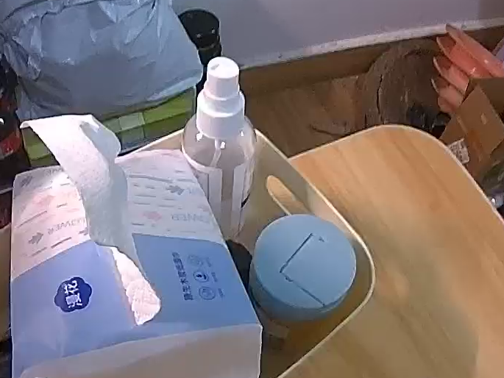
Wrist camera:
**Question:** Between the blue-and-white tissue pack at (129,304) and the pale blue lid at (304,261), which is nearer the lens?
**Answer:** The blue-and-white tissue pack, it seems.

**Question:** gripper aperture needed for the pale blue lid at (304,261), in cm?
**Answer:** Somewhere near 4.5 centimetres.

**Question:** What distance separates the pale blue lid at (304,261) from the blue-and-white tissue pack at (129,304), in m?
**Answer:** 0.090 metres

